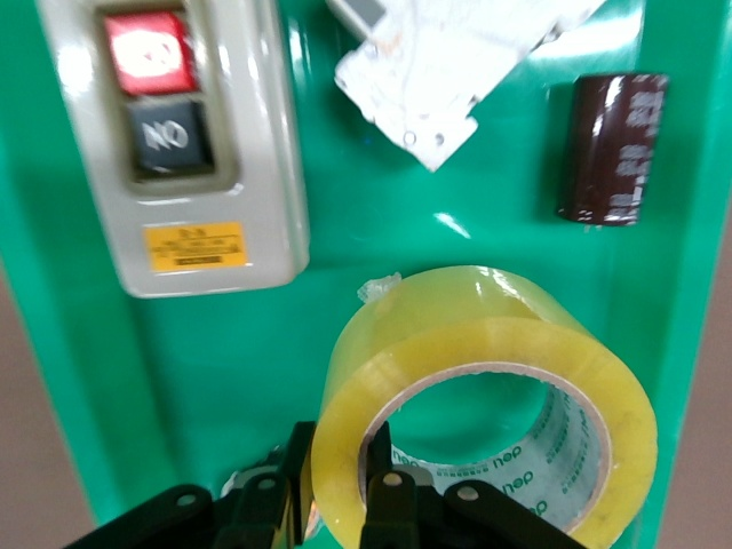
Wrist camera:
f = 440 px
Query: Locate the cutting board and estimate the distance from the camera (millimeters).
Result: I can't tell, because I don't see any cutting board.
Query: Find a grey switch box. Give the pixel, then the depth in millimeters.
Result: (x=183, y=149), 124 millimeters
Query: Where in the image do you see a dark cylinder, and how far from the camera (in millimeters)?
Result: (x=612, y=149), 151 millimeters
Query: Find the yellow translucent tape. Give the pixel, then the depth in millimeters.
Result: (x=458, y=332), 124 millimeters
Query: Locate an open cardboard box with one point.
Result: I'd need a view that shows the open cardboard box, and this one doesn't.
